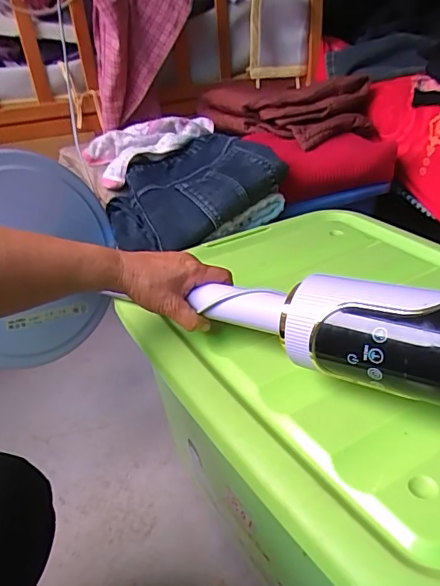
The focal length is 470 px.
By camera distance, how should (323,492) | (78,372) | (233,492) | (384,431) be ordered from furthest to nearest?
1. (78,372)
2. (233,492)
3. (384,431)
4. (323,492)

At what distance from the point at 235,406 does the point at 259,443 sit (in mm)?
46

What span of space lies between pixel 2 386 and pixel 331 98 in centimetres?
93.0

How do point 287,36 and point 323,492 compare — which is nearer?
point 323,492

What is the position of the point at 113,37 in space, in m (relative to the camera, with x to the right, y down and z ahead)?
(-0.195, -0.469, 0.933)

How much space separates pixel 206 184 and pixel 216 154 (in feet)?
0.352

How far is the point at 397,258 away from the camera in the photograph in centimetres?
70.6

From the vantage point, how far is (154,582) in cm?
67.5

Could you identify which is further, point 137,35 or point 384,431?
point 137,35

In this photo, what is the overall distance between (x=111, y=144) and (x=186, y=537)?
0.696 m

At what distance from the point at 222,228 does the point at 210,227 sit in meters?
0.038

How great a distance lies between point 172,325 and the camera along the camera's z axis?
559mm

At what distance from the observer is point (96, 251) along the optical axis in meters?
0.471

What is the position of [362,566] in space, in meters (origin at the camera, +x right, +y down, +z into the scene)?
(0.096, 0.186, 0.302)

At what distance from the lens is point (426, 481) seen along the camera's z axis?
35.3 cm

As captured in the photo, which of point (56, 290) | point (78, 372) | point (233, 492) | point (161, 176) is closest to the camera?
point (56, 290)

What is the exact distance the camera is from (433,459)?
368 millimetres

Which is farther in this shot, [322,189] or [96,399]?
[96,399]

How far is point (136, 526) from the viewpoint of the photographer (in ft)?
2.454

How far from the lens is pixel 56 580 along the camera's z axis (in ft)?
2.257

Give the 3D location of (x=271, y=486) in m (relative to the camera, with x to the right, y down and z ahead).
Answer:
(0.041, 0.157, 0.369)

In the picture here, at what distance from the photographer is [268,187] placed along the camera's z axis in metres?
0.817

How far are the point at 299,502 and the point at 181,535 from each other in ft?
1.510
